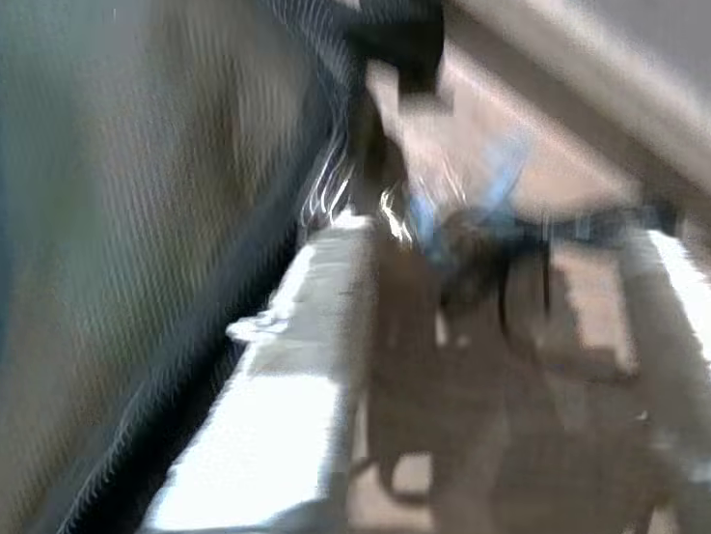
Question: Need to know the nearer one: the point at (615, 37) or the point at (583, 105).
Options: the point at (583, 105) | the point at (615, 37)
Answer: the point at (615, 37)

Question: Tell me how much more distant the point at (459, 102) is than the point at (620, 51).
Options: 5 cm | 8 cm
Answer: 5 cm

Question: Is the point at (608, 165) in excess of 14 cm from the lens?
Options: No | Yes
Answer: Yes

Question: From this vantage point, how far off is the point at (627, 99)?
Options: 10 cm | 23 cm | 2 cm | 5 cm
Answer: 23 cm

